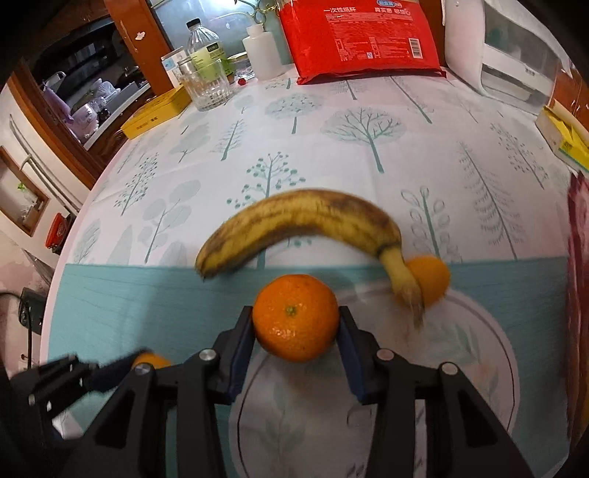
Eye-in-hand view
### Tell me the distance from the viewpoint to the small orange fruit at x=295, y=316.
3.9 in.

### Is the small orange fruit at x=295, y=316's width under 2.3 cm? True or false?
False.

